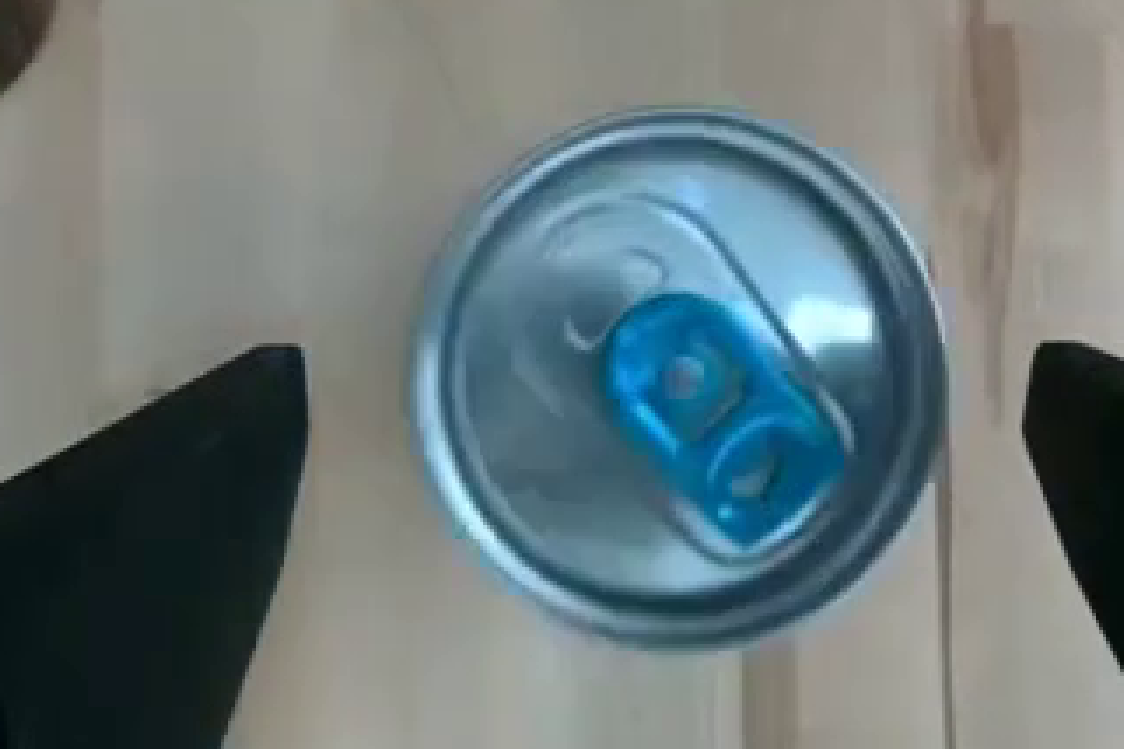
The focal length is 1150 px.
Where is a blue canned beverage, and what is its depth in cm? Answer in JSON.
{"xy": [681, 372], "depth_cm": 10.9}
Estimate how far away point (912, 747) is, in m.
0.240
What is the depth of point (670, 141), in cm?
11.1
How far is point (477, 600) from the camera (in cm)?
23.5
